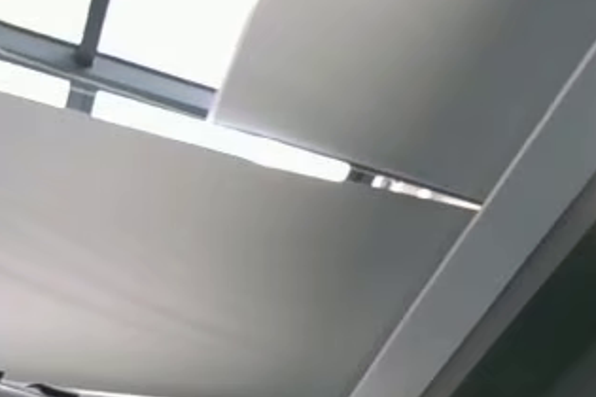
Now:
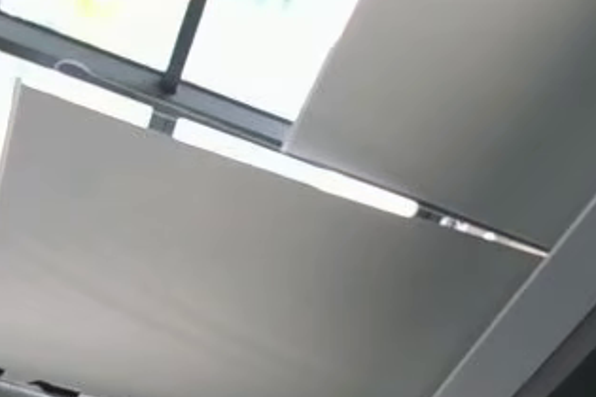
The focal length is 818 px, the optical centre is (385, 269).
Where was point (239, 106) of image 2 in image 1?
[159, 76]
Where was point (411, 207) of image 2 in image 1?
[343, 169]
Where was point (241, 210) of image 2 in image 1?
[170, 182]
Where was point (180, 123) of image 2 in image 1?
[99, 98]
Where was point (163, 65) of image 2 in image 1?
[77, 37]
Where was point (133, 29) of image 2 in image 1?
[42, 2]
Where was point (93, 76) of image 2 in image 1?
[3, 54]
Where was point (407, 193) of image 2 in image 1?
[338, 156]
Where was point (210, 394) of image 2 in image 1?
[153, 371]
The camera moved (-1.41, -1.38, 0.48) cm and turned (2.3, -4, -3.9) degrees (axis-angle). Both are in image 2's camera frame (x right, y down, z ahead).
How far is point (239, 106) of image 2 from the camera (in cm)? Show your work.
Same point in image 1: (159, 76)
Lens distortion: small
With the camera's turn undone = (159, 76) rotated by (-2.3, 4, 3.9) degrees = (233, 101)
Shift in x = 233 - 239 = -6 px, too small to triangulate
Depth ≈ 212.9 cm
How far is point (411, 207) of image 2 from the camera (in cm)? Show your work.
Same point in image 1: (343, 169)
Lens distortion: small
With the camera's turn undone = (343, 169) rotated by (-2.3, 4, 3.9) degrees = (406, 202)
Shift in x = 406 - 411 = -5 px, too small to triangulate
Depth ≈ 204.7 cm
